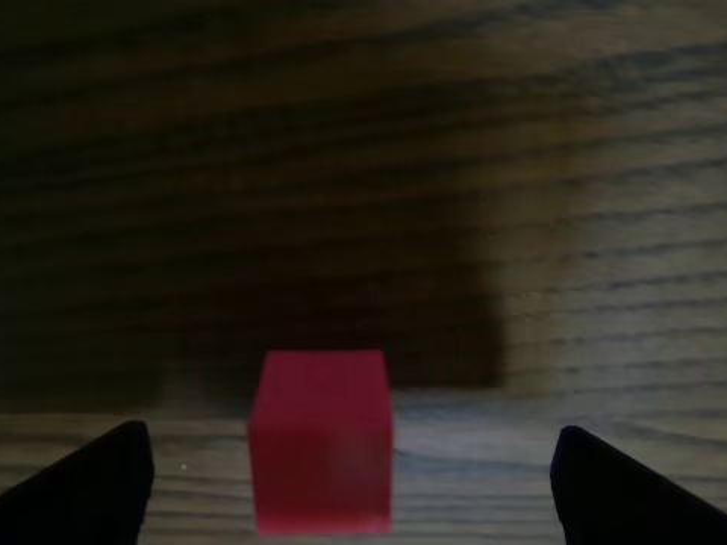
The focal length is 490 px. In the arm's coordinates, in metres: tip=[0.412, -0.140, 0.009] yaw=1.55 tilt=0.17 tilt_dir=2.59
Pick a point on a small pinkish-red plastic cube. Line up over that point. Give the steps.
Small pinkish-red plastic cube: pixel (323, 439)
Spot straight below the gripper: (346, 455)
Error right in the image ≈ -0.004 m
Error up in the image ≈ 0.014 m
Image right, in the arm's axes = (cos(yaw), sin(yaw)) = (cos(1.55), sin(1.55)) = (0.021, 1.000)
Image up, in the arm's axes = (-sin(yaw), cos(yaw)) = (-1.000, 0.021)
Move = error right · image right + error up · image up = -0.004 · (0.021, 1.000) + 0.014 · (-1.000, 0.021) = (-0.014, -0.004) m
New position = tip + move = (0.412, -0.140) + (-0.014, -0.004) = (0.398, -0.144) m
Length of the move = √((-0.014)² + (-0.004)²) = 0.015 m
Already lined up (within 0.02 m)? 0.015 < 0.02, so yes
